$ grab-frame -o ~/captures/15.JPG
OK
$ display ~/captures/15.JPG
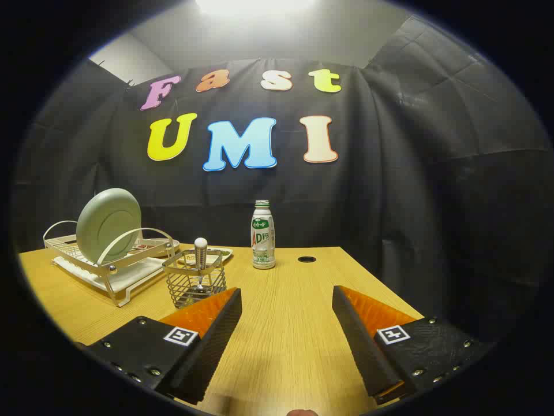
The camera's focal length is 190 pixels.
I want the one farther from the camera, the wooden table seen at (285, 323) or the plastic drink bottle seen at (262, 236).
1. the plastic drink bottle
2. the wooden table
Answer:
1.
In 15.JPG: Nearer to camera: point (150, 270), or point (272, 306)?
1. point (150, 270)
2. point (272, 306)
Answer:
2.
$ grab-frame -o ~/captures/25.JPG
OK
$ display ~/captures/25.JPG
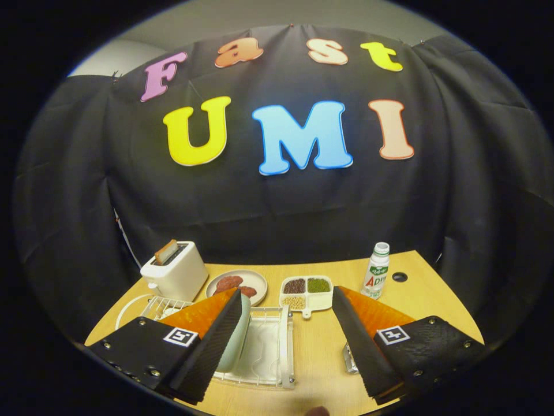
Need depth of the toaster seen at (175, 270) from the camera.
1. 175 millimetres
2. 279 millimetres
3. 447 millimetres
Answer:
3.
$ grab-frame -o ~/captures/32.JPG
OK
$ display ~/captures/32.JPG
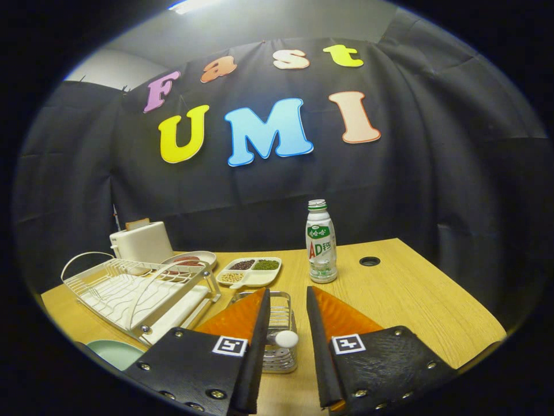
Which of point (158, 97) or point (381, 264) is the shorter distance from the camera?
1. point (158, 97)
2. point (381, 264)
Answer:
2.
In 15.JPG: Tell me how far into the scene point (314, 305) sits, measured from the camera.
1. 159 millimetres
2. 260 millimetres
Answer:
2.
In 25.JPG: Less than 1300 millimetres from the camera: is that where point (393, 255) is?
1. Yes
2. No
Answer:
1.
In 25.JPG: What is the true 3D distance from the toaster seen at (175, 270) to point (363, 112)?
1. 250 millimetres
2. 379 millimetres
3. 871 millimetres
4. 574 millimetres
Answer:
3.
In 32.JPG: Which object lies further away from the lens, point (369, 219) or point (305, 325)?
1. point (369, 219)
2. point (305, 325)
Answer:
1.
